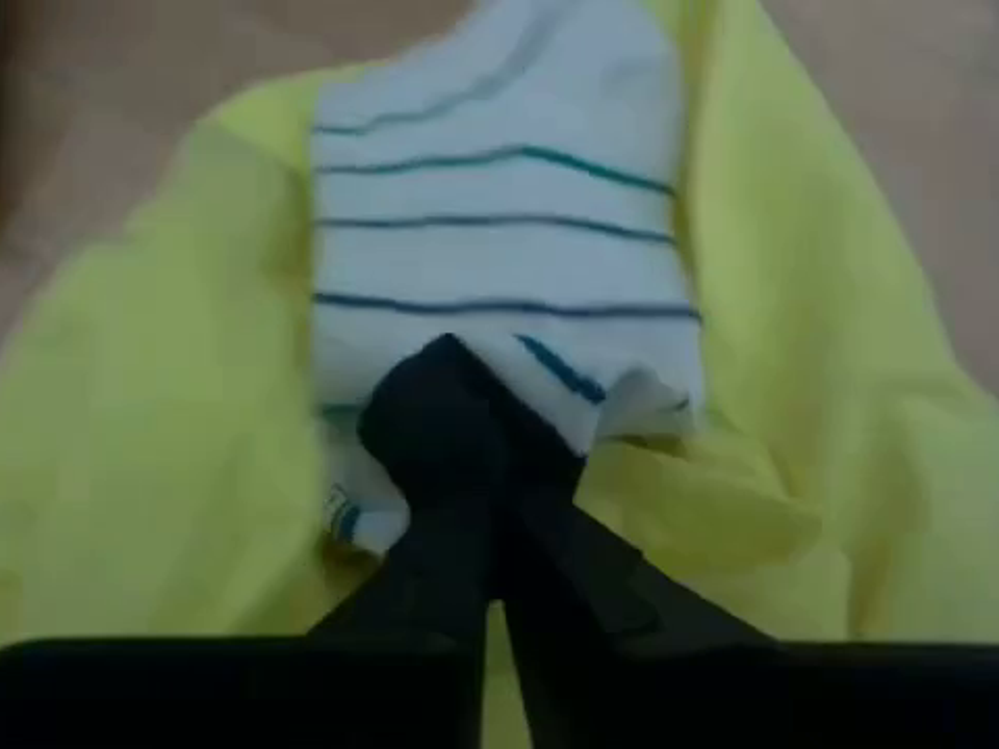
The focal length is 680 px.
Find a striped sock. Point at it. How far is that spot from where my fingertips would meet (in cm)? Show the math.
Where the fingertips would meet: pixel (494, 494), depth ≈ 10.9 cm
Striped sock: pixel (508, 229), depth ≈ 13.8 cm
Ahead = object depth − fingertip depth = 13.8 − 10.9 = 2.9 cm
Right of the fingertips ≈ 0.6 cm
Down from the fingertips ≈ -4.9 cm
Distance = √(ahead² + right² + down²) = √(2.9² + 0.6² + (-4.9)²) = 5.7 cm
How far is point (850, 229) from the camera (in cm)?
13.8
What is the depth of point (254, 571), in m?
0.128
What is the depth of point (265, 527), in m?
0.130
